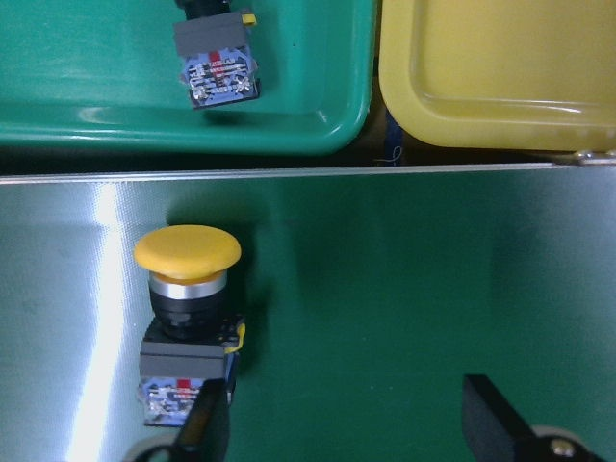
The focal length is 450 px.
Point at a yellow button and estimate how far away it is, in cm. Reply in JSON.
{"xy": [180, 252], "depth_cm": 16.6}
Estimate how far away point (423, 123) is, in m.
0.216
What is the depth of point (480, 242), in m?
0.192
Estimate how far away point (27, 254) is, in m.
0.187
